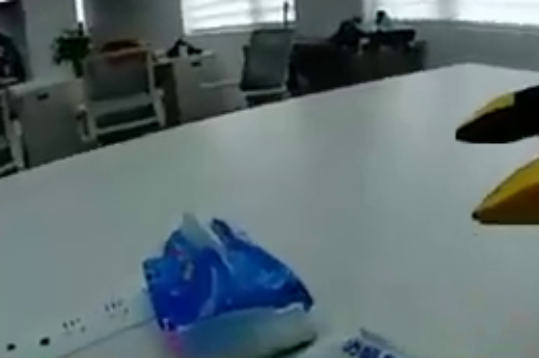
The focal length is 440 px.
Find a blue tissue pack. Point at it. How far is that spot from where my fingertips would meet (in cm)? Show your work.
Where the fingertips would meet: pixel (273, 342), depth ≈ 12.4 cm
Blue tissue pack: pixel (232, 309), depth ≈ 28.8 cm
Forward = object depth - fingertip depth = 28.8 - 12.4 = 16.4 cm
Right of the fingertips ≈ -3.2 cm
Down from the fingertips ≈ 4.2 cm
Straight-line distance = sqrt(forward^2 + right^2 + down^2) = sqrt(16.4^2 + (-3.2)^2 + 4.2^2) = 17.2 cm
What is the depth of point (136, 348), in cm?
31.7
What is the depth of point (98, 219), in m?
0.56
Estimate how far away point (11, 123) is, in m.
2.42
